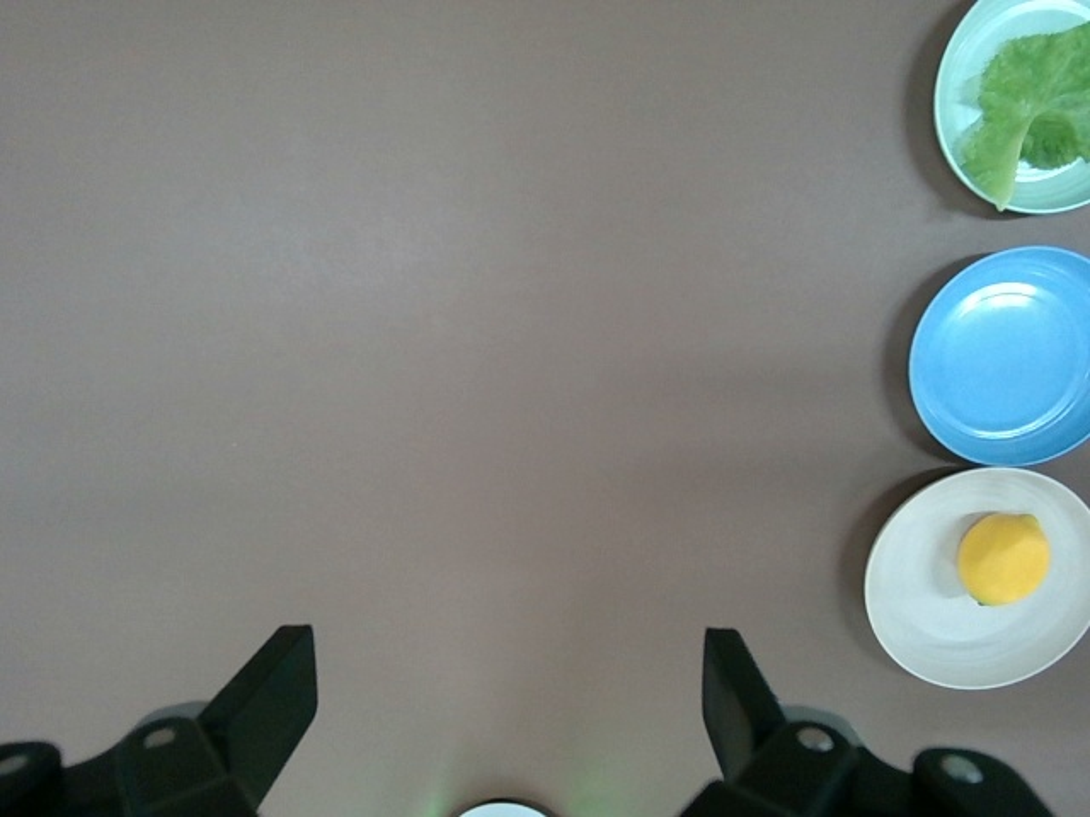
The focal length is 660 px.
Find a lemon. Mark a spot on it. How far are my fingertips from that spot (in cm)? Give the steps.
Where the fingertips would meet: at (508, 665), depth ≈ 16.4 cm
Lemon: at (1002, 560), depth ≈ 60.3 cm
Forward = object depth - fingertip depth = 60.3 - 16.4 = 43.9 cm
Right of the fingertips ≈ 42.7 cm
Down from the fingertips ≈ 7.2 cm
Distance = √(forward² + right² + down²) = √(43.9² + 42.7² + 7.2²) = 61.7 cm
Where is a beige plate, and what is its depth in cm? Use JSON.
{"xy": [906, 594], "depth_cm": 65.3}
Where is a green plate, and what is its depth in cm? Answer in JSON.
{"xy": [949, 104], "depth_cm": 55.9}
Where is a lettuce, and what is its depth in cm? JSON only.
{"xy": [1027, 92], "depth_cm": 55.4}
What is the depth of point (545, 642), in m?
0.677
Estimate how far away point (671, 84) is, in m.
0.572
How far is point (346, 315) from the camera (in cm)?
61.6
